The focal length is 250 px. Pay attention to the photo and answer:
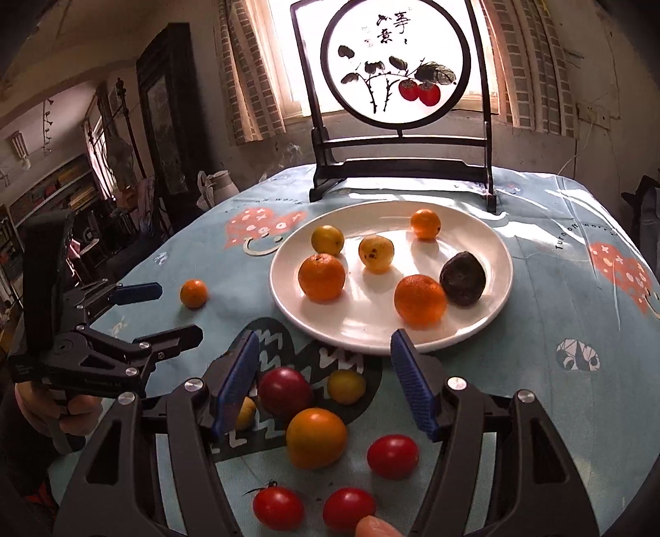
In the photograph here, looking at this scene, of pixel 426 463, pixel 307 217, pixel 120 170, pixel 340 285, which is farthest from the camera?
pixel 120 170

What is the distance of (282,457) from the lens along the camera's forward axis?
0.451 feet

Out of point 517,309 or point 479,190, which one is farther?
point 479,190

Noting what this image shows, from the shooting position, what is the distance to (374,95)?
15.56 inches

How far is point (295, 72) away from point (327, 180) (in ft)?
3.240

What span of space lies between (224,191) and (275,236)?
77.0 centimetres

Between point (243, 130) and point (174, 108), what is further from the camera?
point (174, 108)

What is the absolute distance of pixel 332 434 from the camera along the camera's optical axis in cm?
12.3

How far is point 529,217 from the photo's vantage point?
11.67 inches

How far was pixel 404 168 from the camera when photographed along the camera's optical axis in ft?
1.487

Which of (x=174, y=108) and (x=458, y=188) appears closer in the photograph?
(x=458, y=188)

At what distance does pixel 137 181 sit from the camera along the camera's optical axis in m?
1.717

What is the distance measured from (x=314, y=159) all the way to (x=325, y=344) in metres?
1.149

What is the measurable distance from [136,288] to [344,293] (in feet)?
0.699

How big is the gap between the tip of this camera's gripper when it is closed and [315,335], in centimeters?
5.2

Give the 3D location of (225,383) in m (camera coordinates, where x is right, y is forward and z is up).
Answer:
(-0.035, 0.076, -0.039)

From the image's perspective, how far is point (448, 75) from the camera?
0.291m

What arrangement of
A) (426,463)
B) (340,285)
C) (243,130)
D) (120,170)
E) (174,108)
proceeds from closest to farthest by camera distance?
1. (426,463)
2. (340,285)
3. (243,130)
4. (174,108)
5. (120,170)

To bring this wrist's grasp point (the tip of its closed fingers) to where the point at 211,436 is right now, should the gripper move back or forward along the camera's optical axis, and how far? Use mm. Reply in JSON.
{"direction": "back", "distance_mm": 71}

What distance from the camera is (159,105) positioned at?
3.791 ft

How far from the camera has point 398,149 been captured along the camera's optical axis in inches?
38.69

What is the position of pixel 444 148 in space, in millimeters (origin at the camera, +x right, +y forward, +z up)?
(487, 891, 501)

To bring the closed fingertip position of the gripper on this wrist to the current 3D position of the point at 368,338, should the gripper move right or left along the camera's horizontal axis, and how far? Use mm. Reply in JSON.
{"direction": "right", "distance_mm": 32}

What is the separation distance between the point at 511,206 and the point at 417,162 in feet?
0.648

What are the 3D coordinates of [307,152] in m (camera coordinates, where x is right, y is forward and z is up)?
(-0.095, 1.176, 0.585)

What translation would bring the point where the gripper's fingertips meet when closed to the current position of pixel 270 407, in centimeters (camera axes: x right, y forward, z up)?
(-3.9, 2.1, -5.7)

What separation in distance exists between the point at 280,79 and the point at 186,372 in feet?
4.587
